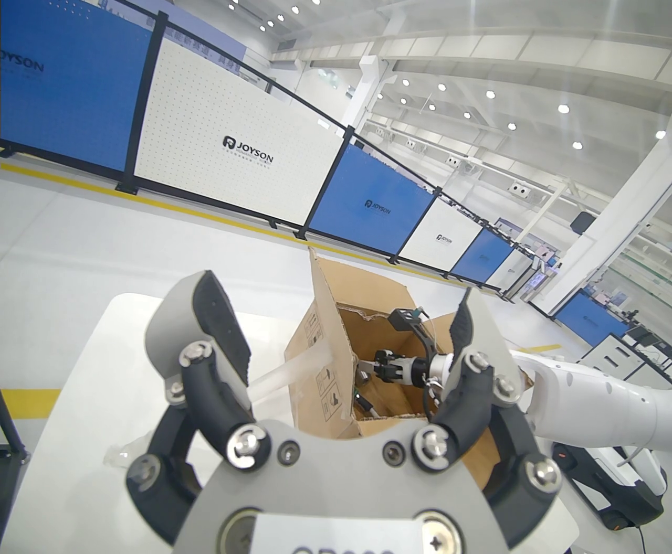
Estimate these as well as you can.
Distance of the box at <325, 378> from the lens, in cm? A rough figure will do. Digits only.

37

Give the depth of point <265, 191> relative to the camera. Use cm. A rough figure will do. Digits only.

228

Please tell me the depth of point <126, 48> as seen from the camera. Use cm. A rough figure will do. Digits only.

135

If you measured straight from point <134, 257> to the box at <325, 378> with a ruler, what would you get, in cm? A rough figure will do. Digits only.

152

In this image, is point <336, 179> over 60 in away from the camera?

Yes.

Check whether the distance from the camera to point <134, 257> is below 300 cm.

Yes.

